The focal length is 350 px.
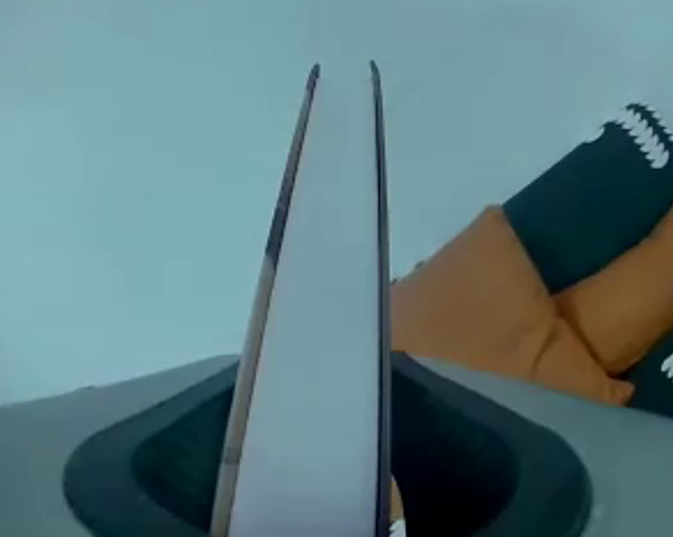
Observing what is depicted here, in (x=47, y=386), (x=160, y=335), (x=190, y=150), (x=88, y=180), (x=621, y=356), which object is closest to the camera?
(x=621, y=356)

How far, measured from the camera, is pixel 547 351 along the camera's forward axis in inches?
18.05

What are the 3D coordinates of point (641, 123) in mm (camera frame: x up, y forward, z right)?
(227, 467, 549)

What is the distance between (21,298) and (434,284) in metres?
1.425

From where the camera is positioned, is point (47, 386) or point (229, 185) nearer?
point (229, 185)

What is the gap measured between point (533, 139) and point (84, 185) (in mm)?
1085

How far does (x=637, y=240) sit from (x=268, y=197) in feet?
2.294

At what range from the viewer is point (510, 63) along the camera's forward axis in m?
0.523

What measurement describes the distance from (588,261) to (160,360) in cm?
108.0

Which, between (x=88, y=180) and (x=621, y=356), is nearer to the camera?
(x=621, y=356)

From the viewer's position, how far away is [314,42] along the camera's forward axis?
0.568m

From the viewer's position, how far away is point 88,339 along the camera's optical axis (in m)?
1.029

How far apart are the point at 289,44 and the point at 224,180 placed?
32.0 centimetres

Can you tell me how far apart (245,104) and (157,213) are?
1.156 ft

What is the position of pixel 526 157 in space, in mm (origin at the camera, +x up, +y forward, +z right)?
(196, 588, 362)

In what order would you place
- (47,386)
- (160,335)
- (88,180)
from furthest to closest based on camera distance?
1. (47,386)
2. (160,335)
3. (88,180)

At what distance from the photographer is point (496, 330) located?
494 mm

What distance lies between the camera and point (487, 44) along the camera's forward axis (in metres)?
0.517

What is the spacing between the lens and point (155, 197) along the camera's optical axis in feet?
2.515

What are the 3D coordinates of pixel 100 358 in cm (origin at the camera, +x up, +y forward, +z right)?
(-33.1, 105.0, -77.9)

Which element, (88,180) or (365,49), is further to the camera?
(88,180)

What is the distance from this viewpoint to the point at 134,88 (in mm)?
667

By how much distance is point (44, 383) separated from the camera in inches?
48.88
